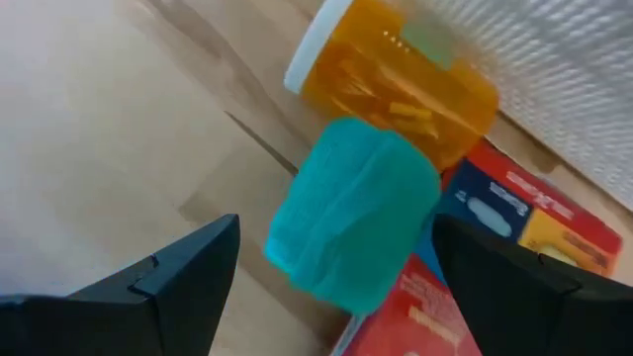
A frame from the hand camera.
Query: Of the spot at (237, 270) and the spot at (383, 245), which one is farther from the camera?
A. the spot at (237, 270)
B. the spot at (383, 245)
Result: A
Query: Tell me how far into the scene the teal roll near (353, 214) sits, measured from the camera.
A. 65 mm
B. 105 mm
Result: B
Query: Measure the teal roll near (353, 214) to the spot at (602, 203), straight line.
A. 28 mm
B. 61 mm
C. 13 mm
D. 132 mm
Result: D
